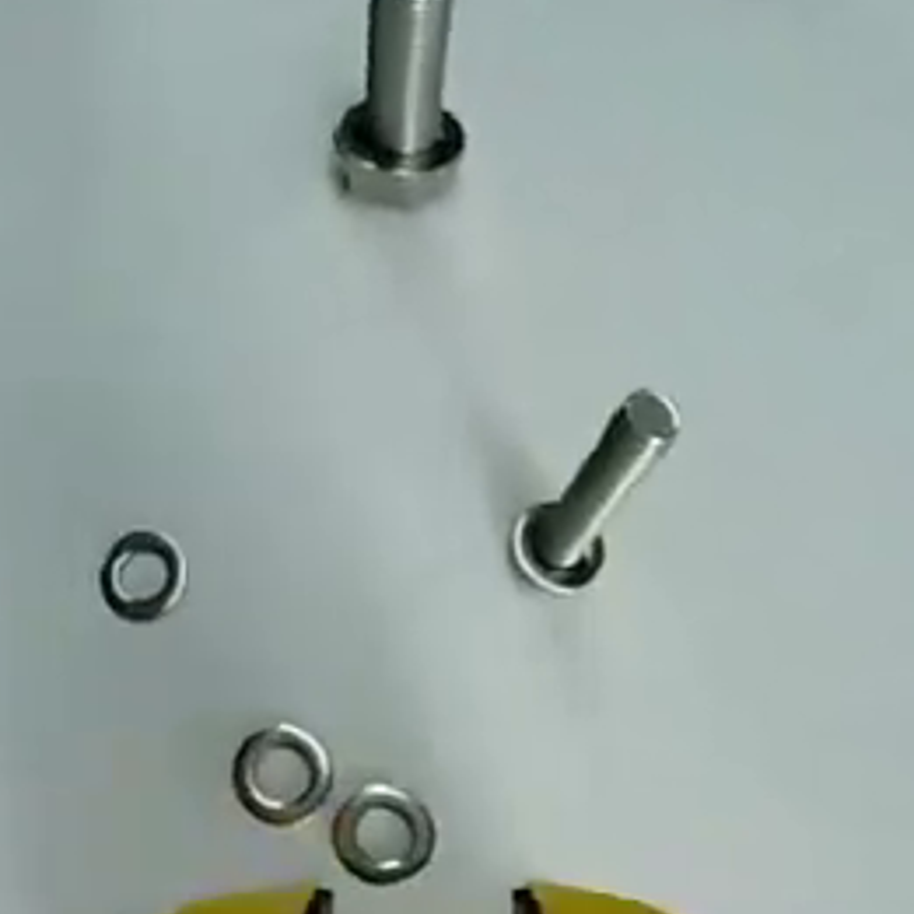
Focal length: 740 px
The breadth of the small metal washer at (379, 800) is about 2.0 centimetres.
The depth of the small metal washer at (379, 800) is 13.9 centimetres.
